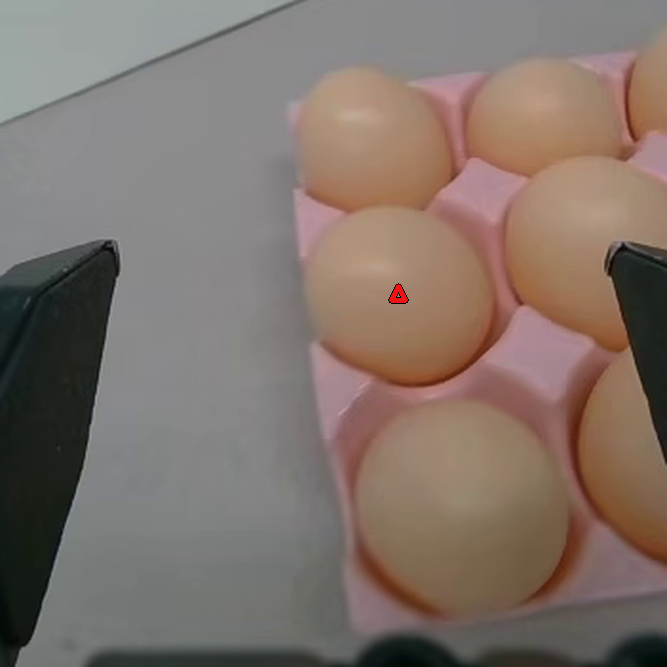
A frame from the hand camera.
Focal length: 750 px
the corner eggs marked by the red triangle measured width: 4.0 centimeters
